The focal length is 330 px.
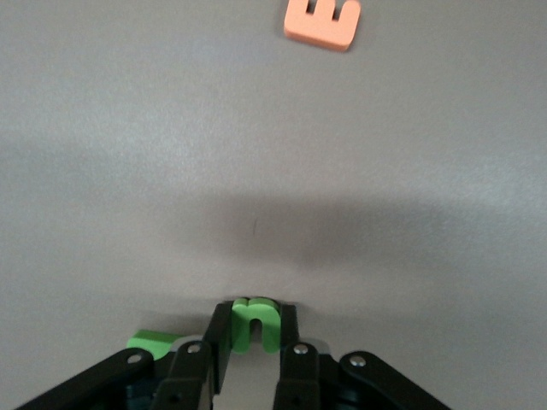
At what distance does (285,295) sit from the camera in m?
0.162

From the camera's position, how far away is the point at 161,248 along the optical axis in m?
0.159

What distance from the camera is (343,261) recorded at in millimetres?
161

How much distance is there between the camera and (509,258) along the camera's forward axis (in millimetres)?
162

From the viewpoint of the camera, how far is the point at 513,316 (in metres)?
0.165

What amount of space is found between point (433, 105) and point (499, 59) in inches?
1.48

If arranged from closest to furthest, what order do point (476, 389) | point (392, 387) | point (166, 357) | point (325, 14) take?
point (392, 387) → point (166, 357) → point (325, 14) → point (476, 389)

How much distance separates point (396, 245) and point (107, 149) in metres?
0.145

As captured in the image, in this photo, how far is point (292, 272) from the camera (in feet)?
0.528

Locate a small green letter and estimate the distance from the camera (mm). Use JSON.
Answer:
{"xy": [246, 321], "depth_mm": 154}

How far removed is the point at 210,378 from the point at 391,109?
137 mm

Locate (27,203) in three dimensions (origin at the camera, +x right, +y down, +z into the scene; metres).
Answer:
(-0.118, -0.002, 0.156)

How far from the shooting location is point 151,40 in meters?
0.152

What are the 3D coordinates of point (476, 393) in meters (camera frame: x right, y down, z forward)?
(0.102, 0.094, 0.167)

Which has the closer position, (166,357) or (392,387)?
(392,387)

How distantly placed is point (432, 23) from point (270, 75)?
0.260 feet

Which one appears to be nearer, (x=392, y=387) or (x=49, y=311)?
(x=392, y=387)

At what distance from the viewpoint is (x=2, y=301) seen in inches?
6.26
